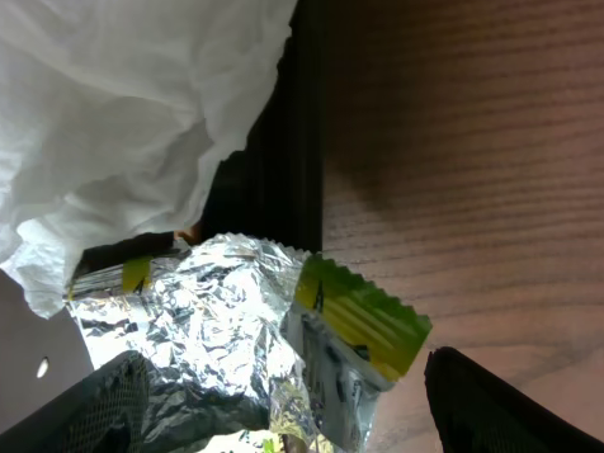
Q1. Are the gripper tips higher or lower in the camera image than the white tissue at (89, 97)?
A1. In the camera image, the gripper tips appear lower than the white tissue at (89, 97).

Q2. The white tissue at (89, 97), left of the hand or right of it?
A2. The white tissue at (89, 97)? left.

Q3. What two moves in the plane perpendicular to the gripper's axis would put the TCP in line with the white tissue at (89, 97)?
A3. Go 1.6in left and 2.3in up.

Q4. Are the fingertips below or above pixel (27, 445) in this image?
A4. The fingertips appear above pixel (27, 445) in the image.

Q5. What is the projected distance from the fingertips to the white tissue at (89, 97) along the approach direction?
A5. Still 0.6in.

